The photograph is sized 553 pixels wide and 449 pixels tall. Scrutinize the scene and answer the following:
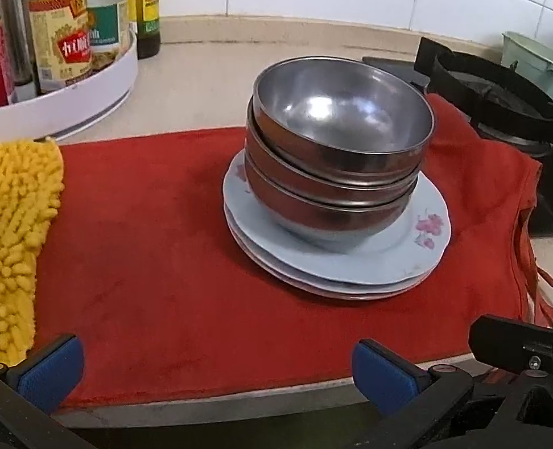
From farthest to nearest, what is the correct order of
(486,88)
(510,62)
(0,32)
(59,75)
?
(510,62) → (486,88) → (59,75) → (0,32)

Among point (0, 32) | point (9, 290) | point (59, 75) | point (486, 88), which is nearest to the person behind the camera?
point (9, 290)

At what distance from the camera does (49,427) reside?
0.064 metres

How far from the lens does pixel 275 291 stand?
0.925 feet

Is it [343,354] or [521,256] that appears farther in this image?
[521,256]

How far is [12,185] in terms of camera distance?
31.1 centimetres

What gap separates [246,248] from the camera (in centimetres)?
28.2

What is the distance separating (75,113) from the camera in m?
0.382

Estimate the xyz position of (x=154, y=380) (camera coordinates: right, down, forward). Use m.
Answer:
(-0.068, 0.089, 0.224)

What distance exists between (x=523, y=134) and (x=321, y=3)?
14.90 inches

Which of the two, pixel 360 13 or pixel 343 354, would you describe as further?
pixel 360 13

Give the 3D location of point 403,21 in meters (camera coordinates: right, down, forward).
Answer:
(0.233, -0.359, 0.674)

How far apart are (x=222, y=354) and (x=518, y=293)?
0.779 feet

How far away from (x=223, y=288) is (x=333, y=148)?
0.123 meters

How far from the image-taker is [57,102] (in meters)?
0.358

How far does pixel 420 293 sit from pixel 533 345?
16.8cm

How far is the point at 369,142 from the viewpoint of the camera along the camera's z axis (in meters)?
0.271

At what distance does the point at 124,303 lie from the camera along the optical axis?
0.259m

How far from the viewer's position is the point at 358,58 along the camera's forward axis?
2.098 ft

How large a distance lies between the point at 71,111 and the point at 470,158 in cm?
39.9

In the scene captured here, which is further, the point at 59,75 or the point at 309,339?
the point at 59,75

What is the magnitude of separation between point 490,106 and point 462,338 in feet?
1.003

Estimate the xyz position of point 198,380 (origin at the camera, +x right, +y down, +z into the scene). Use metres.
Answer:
(-0.043, 0.089, 0.229)
